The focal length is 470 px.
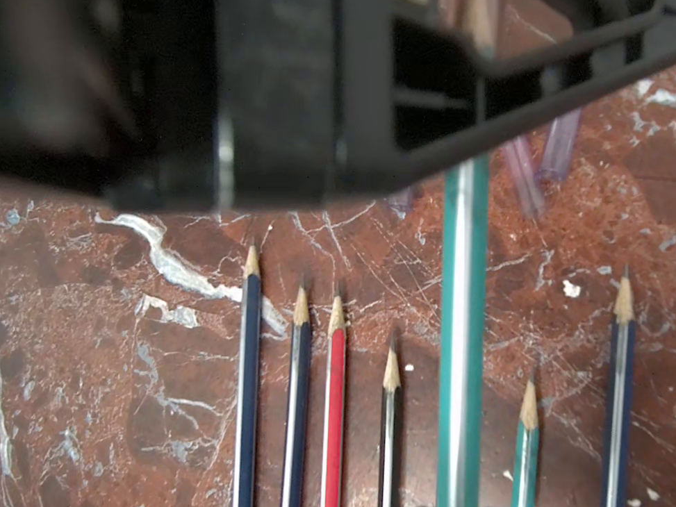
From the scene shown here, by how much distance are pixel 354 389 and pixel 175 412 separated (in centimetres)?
8.5

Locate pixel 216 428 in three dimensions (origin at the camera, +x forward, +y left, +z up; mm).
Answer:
(210, 47, -67)

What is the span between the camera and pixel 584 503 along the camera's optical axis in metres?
0.13

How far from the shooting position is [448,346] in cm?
8.4

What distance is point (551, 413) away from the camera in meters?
0.14

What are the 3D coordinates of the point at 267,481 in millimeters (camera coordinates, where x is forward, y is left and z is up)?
(193, 25, -83)

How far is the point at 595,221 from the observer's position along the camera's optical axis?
0.15m

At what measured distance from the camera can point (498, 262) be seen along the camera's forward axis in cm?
16.2

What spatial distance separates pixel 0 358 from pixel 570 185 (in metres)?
0.29

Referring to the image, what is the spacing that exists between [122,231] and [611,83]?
0.791 feet

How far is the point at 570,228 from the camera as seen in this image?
15.1 cm

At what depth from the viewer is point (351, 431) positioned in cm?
17.9

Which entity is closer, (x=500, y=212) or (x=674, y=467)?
(x=674, y=467)

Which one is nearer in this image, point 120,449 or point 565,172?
point 565,172

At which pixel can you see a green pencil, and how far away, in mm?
(462, 311), 82 mm

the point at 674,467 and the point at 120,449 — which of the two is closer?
the point at 674,467

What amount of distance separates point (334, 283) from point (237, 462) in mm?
73

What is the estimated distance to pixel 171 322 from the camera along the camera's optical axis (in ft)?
0.77
